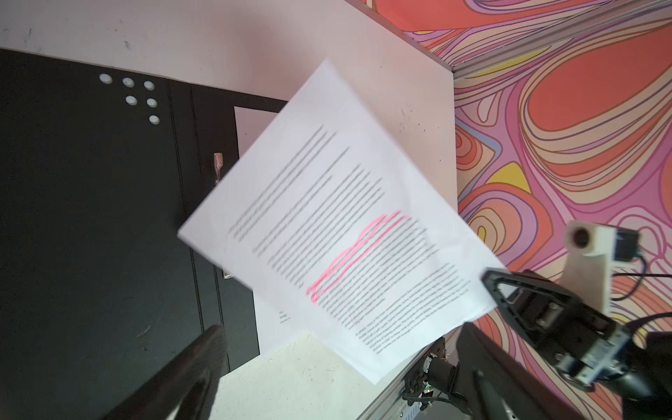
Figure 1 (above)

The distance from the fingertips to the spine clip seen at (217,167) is 23.8 cm.
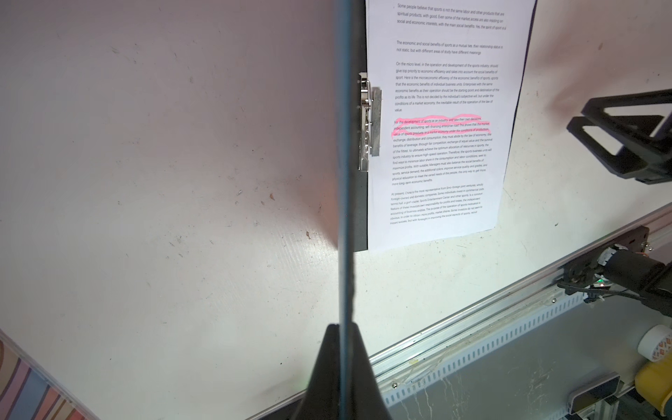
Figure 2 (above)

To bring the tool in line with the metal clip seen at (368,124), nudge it right.
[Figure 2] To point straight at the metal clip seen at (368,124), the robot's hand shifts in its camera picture up.
